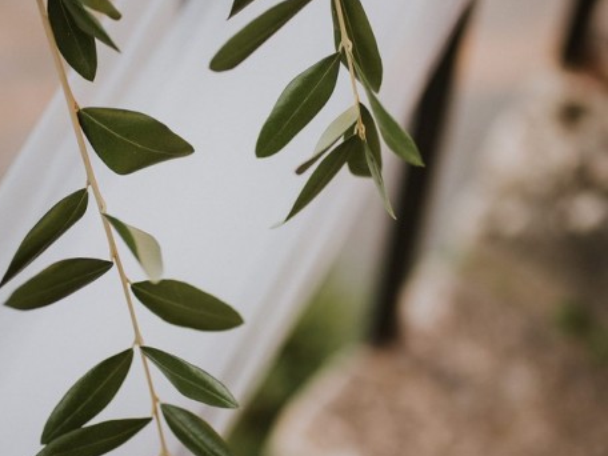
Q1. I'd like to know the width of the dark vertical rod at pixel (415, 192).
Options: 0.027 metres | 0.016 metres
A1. 0.027 metres

